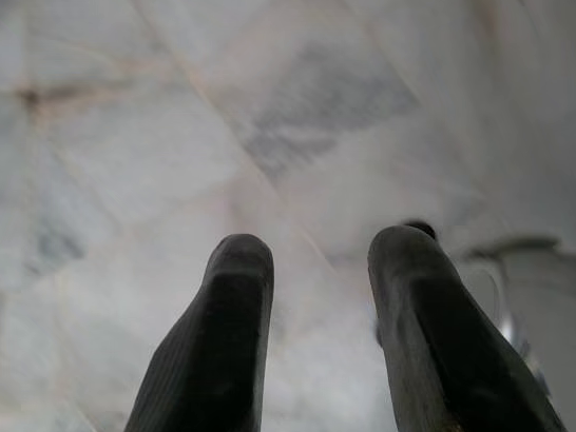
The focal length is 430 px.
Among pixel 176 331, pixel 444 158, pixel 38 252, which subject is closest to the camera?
pixel 176 331

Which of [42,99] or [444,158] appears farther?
[42,99]

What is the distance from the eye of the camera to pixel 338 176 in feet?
2.075

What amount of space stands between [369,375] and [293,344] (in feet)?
0.398

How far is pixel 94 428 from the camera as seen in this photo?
2.212 feet

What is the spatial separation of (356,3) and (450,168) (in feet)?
0.911

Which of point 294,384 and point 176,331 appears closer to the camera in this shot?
point 176,331

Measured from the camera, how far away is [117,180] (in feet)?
2.190

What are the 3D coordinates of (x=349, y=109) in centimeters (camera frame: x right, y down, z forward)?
(9.1, -15.7, 63.1)

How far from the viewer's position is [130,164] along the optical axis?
26.17 inches

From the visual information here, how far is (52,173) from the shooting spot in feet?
2.254

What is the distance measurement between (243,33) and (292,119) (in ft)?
0.494

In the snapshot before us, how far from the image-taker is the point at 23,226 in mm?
693

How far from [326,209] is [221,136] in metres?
0.192

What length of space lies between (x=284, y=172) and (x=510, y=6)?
40.1 centimetres

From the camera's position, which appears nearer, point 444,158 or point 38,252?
point 444,158

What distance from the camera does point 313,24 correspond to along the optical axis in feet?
2.087

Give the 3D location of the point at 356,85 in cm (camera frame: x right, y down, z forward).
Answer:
(10.0, -19.1, 63.0)

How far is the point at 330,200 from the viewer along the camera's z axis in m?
0.634

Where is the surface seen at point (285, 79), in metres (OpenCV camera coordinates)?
(-0.004, -0.202, 0.640)

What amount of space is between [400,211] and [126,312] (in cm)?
44.6

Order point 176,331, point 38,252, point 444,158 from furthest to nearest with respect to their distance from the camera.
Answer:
point 38,252 > point 444,158 > point 176,331

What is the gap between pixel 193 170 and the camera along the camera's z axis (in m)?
0.654
